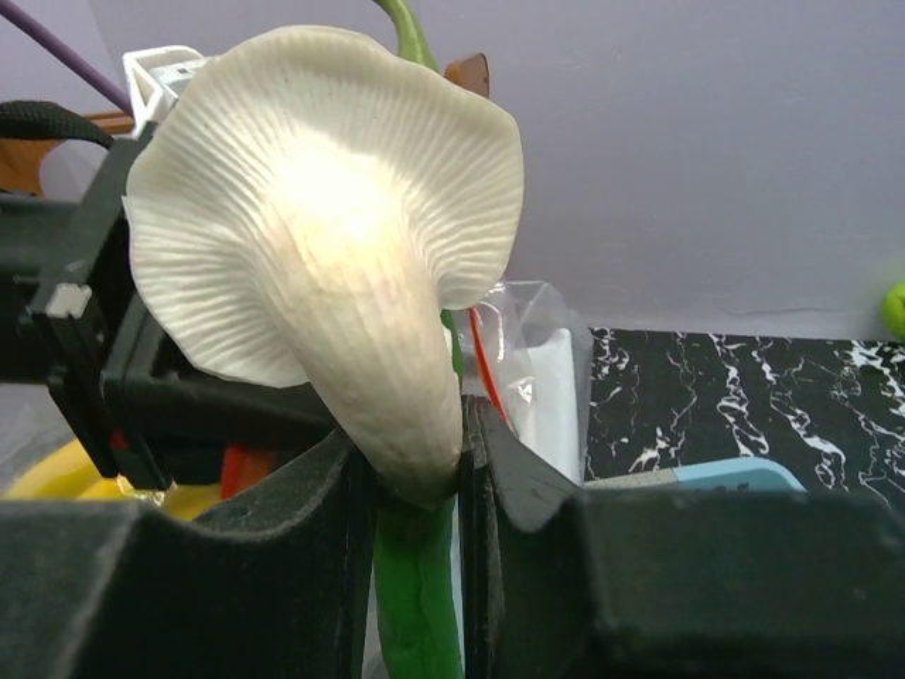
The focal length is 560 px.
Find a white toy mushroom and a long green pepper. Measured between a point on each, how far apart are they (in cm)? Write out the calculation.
White toy mushroom: at (333, 241), depth ~ 9.0 cm
Long green pepper: at (417, 601), depth ~ 12.5 cm
Difference across the image ~ 7.6 cm
Depth difference = 12.5 - 9.0 = 3.5 cm
Straight-line distance = sqrt(difference across the image**2 + depth difference**2) = sqrt(7.6**2 + 3.5**2) = 8.4 cm
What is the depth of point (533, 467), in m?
0.094
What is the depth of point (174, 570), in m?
0.037
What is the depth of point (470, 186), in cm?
11.1
